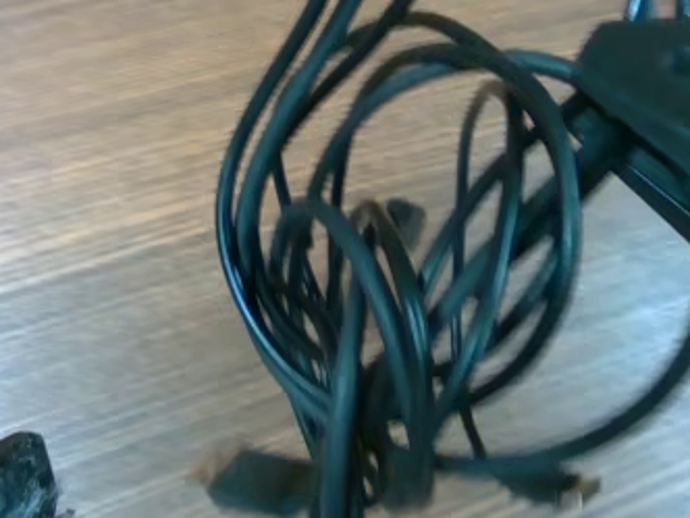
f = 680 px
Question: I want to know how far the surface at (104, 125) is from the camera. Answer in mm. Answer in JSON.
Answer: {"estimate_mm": 263}

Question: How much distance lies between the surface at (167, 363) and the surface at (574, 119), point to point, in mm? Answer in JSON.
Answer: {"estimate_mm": 176}

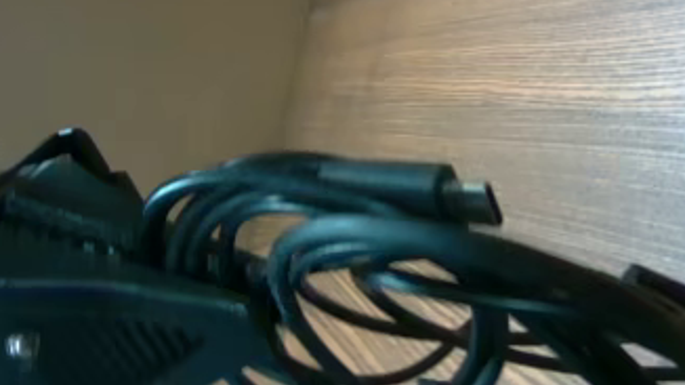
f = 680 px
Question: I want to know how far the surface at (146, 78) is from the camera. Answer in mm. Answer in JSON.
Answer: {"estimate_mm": 805}

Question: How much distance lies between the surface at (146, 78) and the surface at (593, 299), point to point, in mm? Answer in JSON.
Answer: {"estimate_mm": 763}

